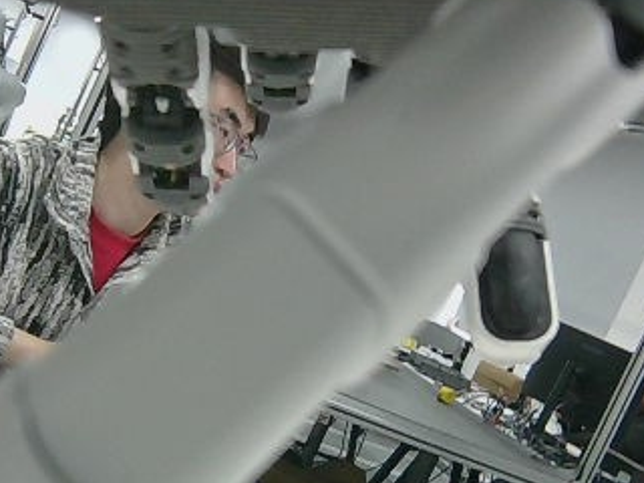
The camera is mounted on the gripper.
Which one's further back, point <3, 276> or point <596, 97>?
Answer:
point <3, 276>
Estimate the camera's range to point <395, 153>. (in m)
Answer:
0.069
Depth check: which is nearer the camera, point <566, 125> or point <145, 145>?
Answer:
point <566, 125>
